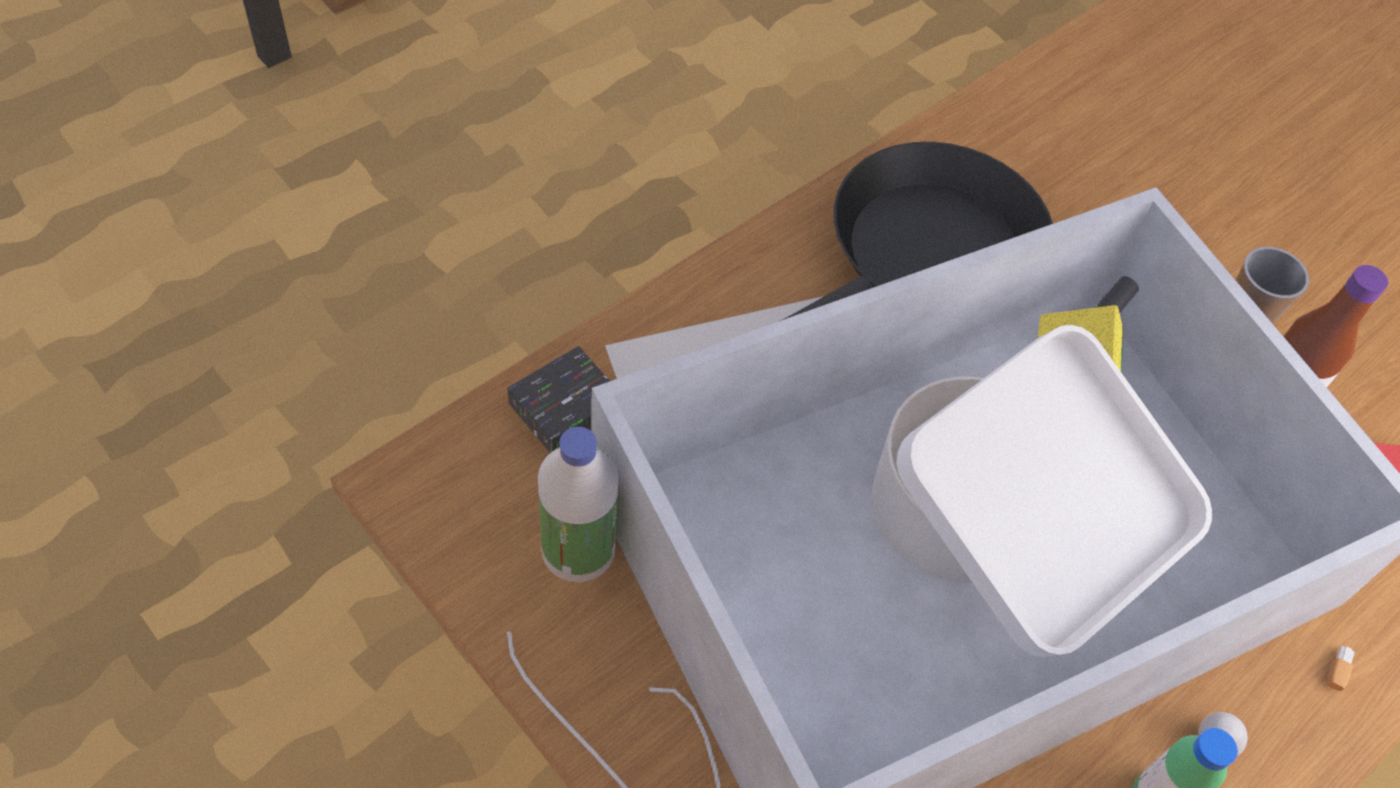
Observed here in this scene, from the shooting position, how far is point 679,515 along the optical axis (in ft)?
4.168

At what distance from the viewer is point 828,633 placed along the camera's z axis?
1.216 meters

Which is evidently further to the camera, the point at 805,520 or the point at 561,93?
the point at 561,93

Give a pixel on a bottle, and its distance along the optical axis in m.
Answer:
(1192, 762), 1.063 m

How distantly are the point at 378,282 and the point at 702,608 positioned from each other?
50.27 inches

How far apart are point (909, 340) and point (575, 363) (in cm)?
32.7

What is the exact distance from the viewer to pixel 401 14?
250.6 centimetres

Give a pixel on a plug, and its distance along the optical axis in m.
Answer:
(1341, 669), 1.224 m

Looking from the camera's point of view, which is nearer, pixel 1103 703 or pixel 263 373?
pixel 1103 703

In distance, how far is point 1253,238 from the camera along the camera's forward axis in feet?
4.993

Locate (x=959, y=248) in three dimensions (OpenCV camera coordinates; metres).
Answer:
(0.284, -0.159, 1.476)

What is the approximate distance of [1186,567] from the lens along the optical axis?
1280 mm

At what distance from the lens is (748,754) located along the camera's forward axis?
1.071 metres

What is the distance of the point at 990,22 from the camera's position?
2.616 m

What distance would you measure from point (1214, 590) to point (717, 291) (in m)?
0.572

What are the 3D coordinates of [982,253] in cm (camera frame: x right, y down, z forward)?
(26.3, -13.1, 125.6)

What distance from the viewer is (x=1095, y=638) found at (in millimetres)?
1233

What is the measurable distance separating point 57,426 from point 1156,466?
156.0 cm

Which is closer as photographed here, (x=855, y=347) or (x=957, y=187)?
(x=855, y=347)
